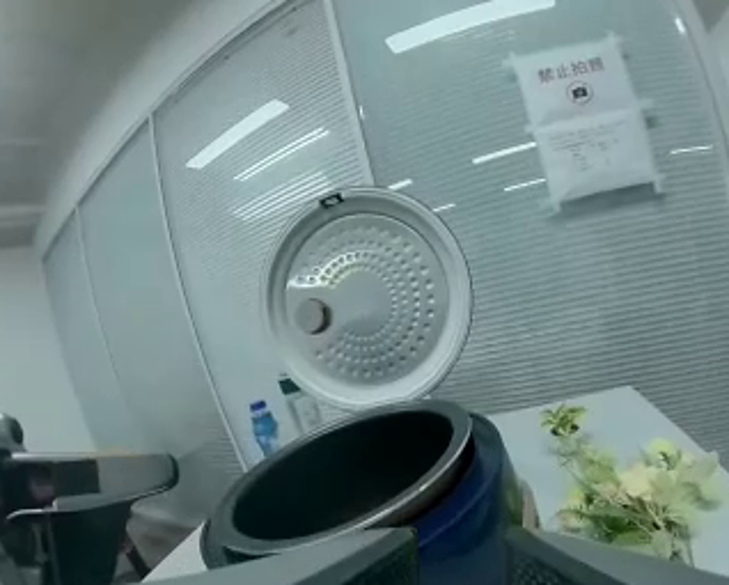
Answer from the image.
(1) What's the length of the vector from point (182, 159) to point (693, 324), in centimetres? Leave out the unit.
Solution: 215.3
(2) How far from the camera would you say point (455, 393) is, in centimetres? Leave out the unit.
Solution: 110.1
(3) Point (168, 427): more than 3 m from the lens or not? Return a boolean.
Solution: False
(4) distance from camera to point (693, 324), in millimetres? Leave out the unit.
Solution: 725
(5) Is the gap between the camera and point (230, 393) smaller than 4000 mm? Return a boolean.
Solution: True
